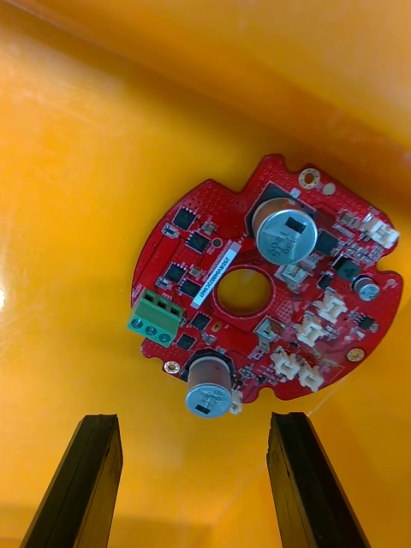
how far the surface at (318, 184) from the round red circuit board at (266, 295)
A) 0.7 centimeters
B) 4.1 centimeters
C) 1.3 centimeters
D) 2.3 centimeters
B) 4.1 centimeters

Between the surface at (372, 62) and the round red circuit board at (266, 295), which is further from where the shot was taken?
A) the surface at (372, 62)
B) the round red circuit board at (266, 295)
B) the round red circuit board at (266, 295)

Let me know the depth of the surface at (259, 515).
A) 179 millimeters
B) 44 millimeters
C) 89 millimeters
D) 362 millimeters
A) 179 millimeters

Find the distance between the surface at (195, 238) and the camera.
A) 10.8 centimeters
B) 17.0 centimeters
A) 10.8 centimeters

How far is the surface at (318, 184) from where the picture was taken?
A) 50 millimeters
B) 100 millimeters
B) 100 millimeters

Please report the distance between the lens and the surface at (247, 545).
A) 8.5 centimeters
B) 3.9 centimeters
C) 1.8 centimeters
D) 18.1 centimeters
D) 18.1 centimeters

